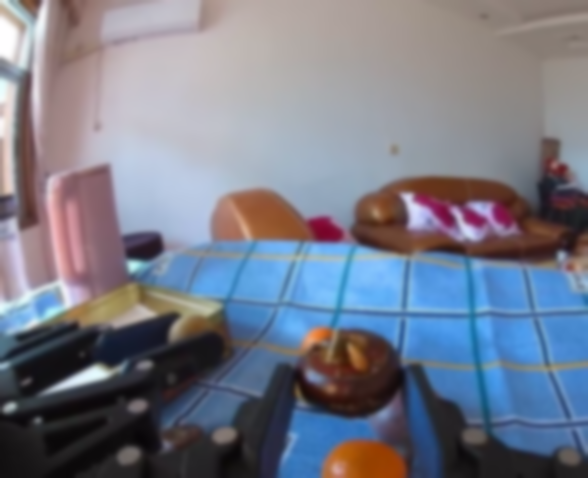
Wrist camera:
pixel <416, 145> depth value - 2.89 m
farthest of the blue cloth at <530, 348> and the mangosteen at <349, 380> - The blue cloth
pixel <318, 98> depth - 2.59 m
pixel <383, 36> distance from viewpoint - 2.60 m
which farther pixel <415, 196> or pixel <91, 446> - Pixel <415, 196>
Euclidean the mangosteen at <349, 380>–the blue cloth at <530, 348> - 0.27 m
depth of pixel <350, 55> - 2.57 m
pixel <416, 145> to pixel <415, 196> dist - 0.72 m
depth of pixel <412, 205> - 2.42 m
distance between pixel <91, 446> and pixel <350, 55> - 3.07 m
